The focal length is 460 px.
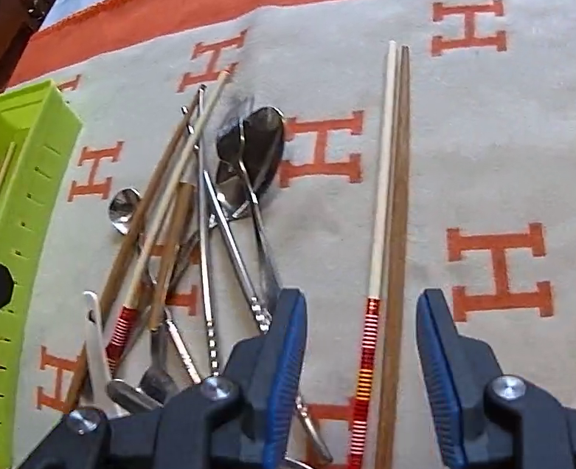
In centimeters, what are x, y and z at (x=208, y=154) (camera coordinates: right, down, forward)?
(-4.9, -4.7, 27.0)

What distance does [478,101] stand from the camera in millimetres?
215

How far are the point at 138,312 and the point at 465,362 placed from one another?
0.20 metres

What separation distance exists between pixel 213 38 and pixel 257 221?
0.16 m

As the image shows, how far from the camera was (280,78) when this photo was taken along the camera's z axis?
269 millimetres

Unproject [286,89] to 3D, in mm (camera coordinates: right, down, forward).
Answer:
(-2, -87, 264)

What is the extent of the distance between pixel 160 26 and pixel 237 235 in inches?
8.40

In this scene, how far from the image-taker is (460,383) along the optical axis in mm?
81

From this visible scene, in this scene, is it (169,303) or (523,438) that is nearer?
(523,438)

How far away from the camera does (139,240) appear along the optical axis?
0.875ft

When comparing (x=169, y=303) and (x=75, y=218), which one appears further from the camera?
(x=75, y=218)

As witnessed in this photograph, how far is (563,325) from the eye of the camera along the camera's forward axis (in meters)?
0.17

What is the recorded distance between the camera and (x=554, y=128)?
0.20 m

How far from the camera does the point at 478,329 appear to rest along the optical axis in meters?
0.18

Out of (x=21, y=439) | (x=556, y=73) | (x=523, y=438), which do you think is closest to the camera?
(x=523, y=438)

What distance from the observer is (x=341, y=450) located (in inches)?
7.34

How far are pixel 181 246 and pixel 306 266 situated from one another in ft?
0.24

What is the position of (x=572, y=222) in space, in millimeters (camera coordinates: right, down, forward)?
(130, -3, 178)

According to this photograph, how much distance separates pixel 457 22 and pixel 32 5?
577mm

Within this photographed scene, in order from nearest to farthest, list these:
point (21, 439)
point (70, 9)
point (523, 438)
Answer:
point (523, 438)
point (21, 439)
point (70, 9)

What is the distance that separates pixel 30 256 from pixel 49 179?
5.8cm

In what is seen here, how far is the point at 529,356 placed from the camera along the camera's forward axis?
16.9 centimetres
